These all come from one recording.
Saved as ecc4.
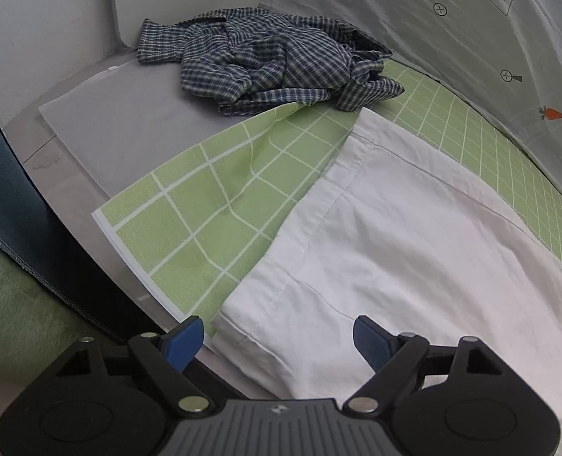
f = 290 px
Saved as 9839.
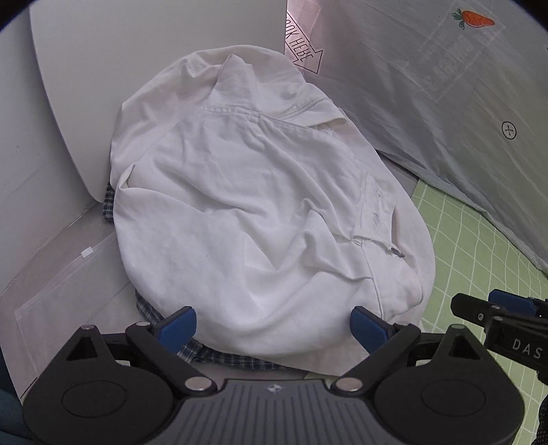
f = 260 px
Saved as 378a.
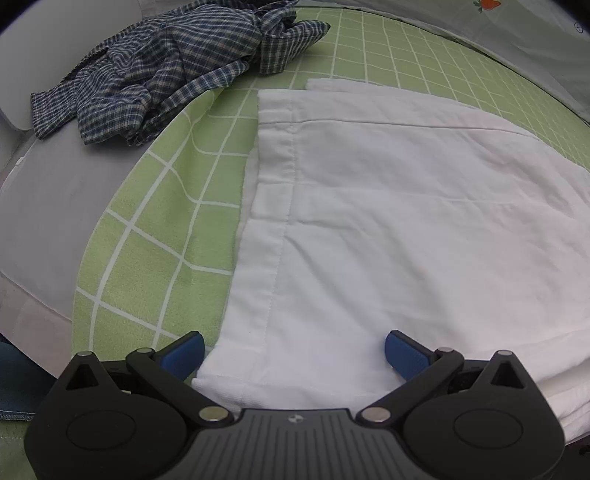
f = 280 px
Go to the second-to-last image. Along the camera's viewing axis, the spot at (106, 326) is 21 centimeters out.
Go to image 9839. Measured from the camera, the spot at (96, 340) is 7 centimeters away.
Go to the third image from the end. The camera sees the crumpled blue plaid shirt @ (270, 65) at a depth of 31 centimeters.
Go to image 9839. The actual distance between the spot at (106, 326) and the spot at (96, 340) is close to 18 centimeters.
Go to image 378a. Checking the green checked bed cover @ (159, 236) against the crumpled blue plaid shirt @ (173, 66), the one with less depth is the green checked bed cover.
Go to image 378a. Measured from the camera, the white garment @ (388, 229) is 16 centimeters away.
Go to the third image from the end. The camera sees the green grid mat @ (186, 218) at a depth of 20 centimeters.
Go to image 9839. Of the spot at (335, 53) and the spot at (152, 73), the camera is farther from the spot at (335, 53).
